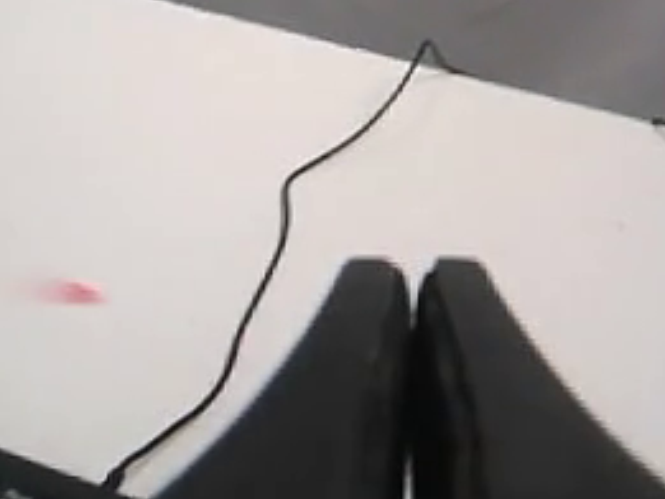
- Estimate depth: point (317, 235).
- Around 56.3 centimeters.
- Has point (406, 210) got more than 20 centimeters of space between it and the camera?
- yes
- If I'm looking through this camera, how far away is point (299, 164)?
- Looks like 61.4 centimeters.
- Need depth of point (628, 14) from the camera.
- Somewhere near 124.6 centimeters.
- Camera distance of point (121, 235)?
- 54.0 centimeters.
